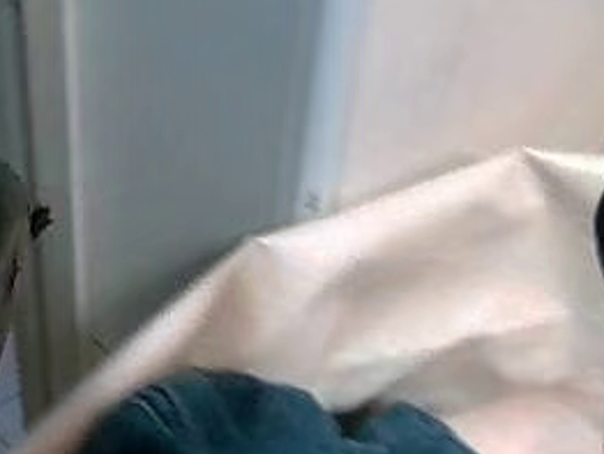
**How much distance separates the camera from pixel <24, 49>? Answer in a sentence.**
I'd say 0.360 meters.

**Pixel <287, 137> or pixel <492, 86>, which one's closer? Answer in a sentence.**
Pretty sure it's pixel <287, 137>.

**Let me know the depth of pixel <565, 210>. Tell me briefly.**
0.313 meters from the camera.

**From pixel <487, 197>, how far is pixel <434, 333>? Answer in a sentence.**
I get 0.050 meters.

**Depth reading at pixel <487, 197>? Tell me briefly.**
0.305 meters or so.

